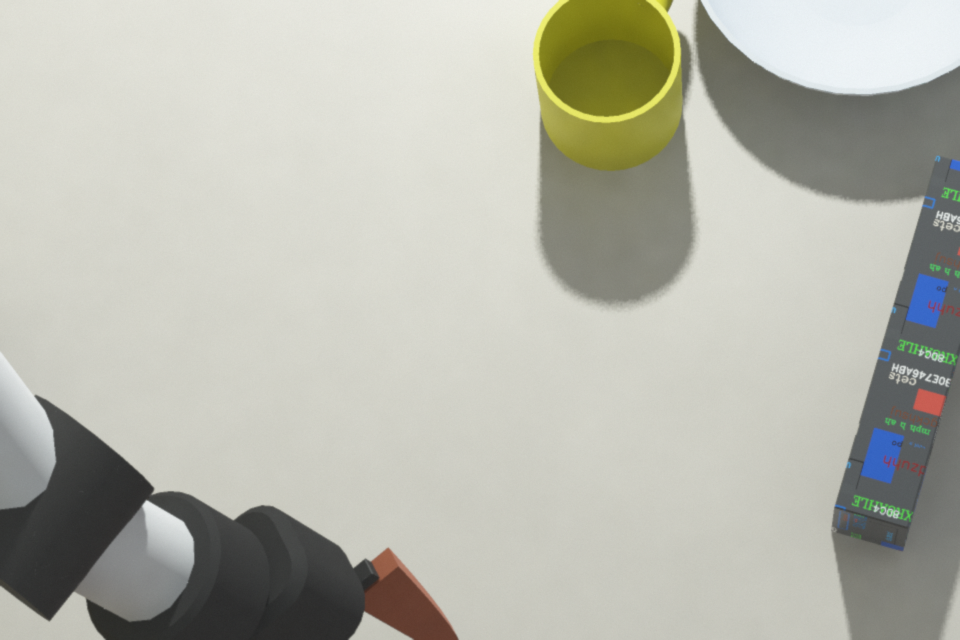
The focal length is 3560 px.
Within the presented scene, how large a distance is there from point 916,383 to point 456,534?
0.246m

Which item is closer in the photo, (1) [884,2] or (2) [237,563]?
(2) [237,563]

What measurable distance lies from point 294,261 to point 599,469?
0.639ft

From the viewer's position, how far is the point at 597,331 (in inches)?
72.34

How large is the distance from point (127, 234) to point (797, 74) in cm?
36.0

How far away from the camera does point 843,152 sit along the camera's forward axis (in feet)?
6.086

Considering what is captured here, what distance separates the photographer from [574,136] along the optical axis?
1.821 meters

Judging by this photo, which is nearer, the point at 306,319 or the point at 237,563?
the point at 237,563

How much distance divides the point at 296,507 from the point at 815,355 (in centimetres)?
27.7

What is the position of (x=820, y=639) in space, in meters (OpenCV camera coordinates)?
(0.171, 0.160, 1.786)

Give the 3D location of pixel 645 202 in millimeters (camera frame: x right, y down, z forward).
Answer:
(86, -61, 1855)

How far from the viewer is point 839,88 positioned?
1813 millimetres

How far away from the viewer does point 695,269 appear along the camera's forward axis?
184.3 centimetres

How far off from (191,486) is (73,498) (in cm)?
44.4

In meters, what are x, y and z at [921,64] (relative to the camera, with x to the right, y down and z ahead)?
(0.228, -0.132, 1.844)

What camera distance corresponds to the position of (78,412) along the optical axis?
1.844 m

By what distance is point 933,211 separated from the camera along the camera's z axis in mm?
1786

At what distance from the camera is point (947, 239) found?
1.782m

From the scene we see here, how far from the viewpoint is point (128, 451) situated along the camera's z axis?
1.837 metres

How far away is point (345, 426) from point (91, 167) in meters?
0.198
